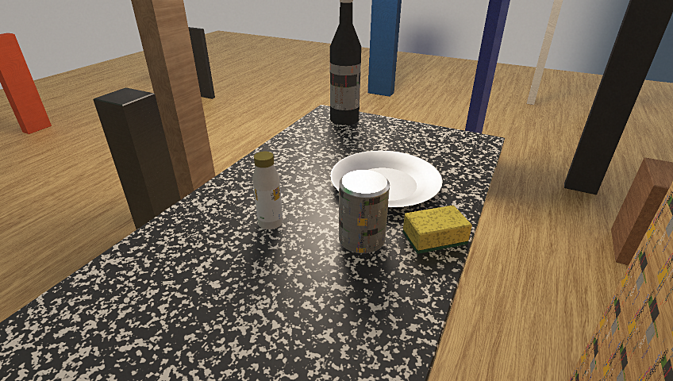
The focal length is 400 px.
Pick the farther one: the can near (363, 210) or the spot at (321, 213). Return JSON.
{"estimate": "spot at (321, 213)"}

Farther one, the plate near (400, 172) or the bottle near (345, 69)? Return JSON.
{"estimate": "bottle"}

Does the gap between the lens and the spot at (182, 148) exceed 300 centimetres? Return JSON.
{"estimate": false}

What is the distance between the can near (363, 210) and the plate near (400, 172), measured point to point? Answer in cm. Return JSON.
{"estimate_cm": 27.5}

Checking: how far is the spot at (399, 155) from my camera right now? Answer in cm. Return JSON.
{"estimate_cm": 85.2}

I want to know how far the spot at (628, 293) is from the camera. Answer in cm. Return JSON.
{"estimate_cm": 95.6}

nearer the camera? the spot at (373, 194) or the spot at (216, 339)
Return JSON.
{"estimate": "spot at (216, 339)"}

The spot at (321, 213) — depth? Answer in cm. Return JSON.
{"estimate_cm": 70.8}

